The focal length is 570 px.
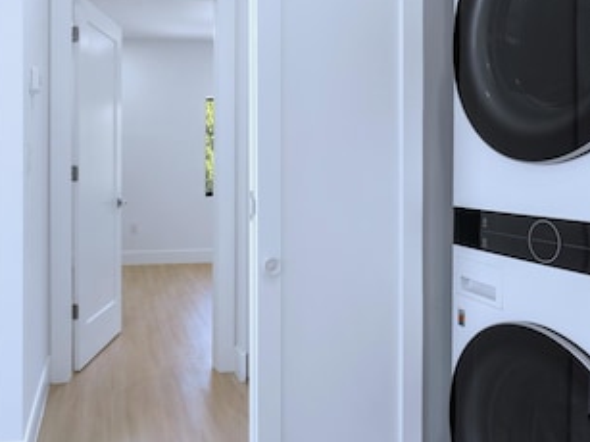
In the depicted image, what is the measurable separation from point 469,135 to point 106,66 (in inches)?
111

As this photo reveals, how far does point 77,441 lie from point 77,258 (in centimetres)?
108

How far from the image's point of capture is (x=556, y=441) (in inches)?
43.9

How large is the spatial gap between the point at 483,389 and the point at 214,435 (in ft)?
5.01

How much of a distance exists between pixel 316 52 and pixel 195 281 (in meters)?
4.71

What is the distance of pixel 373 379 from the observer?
1486 millimetres

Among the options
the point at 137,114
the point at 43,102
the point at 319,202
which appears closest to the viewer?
the point at 319,202

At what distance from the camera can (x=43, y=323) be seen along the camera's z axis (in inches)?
107

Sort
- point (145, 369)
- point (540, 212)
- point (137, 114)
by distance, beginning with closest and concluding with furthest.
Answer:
point (540, 212)
point (145, 369)
point (137, 114)

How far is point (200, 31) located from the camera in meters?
6.18

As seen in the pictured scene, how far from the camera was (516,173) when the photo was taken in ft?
4.12

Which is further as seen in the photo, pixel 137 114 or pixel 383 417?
pixel 137 114

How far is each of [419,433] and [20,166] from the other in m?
1.59

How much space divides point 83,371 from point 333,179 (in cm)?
238

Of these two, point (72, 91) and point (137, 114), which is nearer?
point (72, 91)

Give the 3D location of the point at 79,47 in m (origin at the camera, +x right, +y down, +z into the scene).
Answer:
(-1.22, -0.98, 3.08)

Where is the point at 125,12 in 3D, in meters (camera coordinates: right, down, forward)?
(-1.64, -2.01, 5.31)

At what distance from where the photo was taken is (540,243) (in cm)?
118

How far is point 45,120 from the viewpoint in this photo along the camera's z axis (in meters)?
2.77

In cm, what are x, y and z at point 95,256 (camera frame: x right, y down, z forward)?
(-122, 21, 333)

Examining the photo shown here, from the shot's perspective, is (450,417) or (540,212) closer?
(540,212)

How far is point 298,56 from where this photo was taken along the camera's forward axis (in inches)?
55.0

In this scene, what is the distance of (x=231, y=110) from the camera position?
321cm
